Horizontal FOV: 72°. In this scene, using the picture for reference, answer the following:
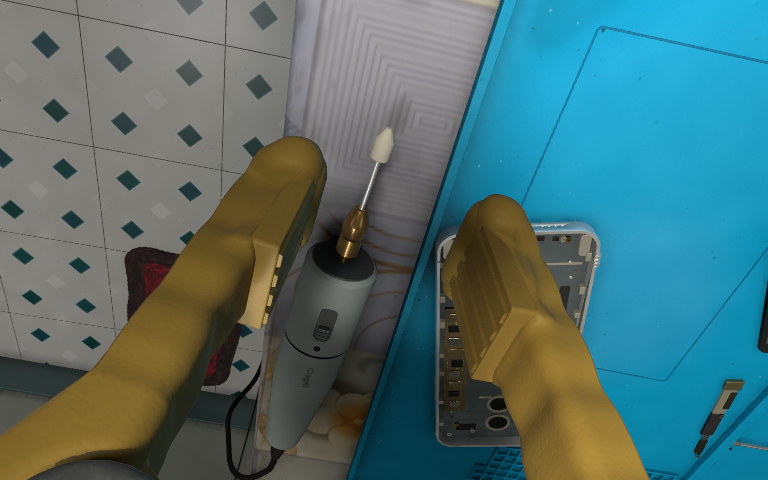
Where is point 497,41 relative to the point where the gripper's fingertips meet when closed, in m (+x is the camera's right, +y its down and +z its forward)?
(0.042, -0.069, 0.064)

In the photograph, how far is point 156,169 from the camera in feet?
3.43

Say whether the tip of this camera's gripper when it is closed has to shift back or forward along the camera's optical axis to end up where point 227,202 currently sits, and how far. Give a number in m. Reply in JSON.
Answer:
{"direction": "back", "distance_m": 0.031}

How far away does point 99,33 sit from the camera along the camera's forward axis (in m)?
0.91

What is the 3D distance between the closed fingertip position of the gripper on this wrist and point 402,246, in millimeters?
126

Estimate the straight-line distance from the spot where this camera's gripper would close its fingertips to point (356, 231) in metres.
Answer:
0.10

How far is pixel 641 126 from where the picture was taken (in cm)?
22.1

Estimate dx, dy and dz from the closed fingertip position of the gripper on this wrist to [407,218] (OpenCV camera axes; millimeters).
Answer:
(10, -5, 117)

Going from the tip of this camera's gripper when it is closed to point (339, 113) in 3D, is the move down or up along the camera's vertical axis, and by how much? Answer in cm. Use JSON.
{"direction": "up", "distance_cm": 4.8}

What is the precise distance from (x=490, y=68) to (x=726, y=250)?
0.491 feet

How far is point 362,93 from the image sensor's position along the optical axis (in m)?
0.22

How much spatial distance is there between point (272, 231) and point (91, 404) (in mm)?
44

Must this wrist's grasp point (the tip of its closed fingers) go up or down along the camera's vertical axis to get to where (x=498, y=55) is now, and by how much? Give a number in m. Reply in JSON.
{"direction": "up", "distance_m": 0.066}

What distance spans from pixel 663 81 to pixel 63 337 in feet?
4.75

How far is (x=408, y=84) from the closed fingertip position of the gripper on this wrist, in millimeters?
100

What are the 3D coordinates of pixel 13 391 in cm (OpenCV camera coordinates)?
(-89.4, 36.5, 128.7)

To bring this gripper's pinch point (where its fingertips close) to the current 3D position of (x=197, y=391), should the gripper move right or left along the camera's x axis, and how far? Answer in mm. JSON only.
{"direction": "left", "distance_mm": 30}

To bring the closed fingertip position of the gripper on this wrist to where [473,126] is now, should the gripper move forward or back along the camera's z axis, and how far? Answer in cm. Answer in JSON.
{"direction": "forward", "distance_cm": 8.3}

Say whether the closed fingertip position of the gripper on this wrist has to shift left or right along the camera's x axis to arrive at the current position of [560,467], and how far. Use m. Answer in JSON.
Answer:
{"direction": "right", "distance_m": 0.027}

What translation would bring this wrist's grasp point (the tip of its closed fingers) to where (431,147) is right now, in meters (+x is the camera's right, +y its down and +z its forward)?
(0.020, -0.035, 0.097)
